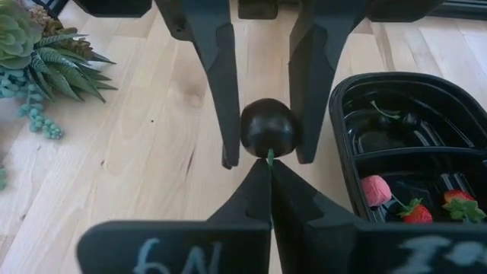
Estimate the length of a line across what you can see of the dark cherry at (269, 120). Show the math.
Physical size ≈ 2.3 cm
Edge pixels: (269, 98), (269, 149)
Size in pixels = 149 − 98 = 51 px
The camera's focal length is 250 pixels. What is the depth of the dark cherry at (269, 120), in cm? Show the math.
Distance = focal length × physical size ÷ size in pixels = 250 × 2.3 ÷ 51 = 11.3 cm
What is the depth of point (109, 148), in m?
0.26
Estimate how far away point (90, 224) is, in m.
0.22
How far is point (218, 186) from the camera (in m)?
0.24
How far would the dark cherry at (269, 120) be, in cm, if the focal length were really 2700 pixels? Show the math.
Distance = focal length × physical size ÷ size in pixels = 2700 × 2.3 ÷ 51 = 121.8 cm
